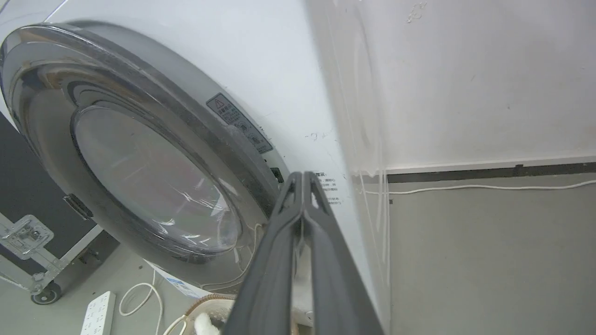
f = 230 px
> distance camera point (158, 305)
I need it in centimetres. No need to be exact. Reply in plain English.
In this image, the depth of point (158, 305) is roughly 76cm.
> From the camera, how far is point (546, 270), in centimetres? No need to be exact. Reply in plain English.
Relative to the camera, point (546, 270) sits at a depth of 49cm.
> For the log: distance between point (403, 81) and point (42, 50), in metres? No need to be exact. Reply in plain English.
The straight-line distance between point (403, 81) and point (42, 50) is 0.71m.
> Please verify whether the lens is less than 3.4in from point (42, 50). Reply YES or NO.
NO.
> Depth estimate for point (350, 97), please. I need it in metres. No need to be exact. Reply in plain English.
Point (350, 97) lies at roughly 0.24m from the camera.
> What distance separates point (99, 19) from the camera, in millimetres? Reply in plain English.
From the lens, point (99, 19) is about 206mm away.
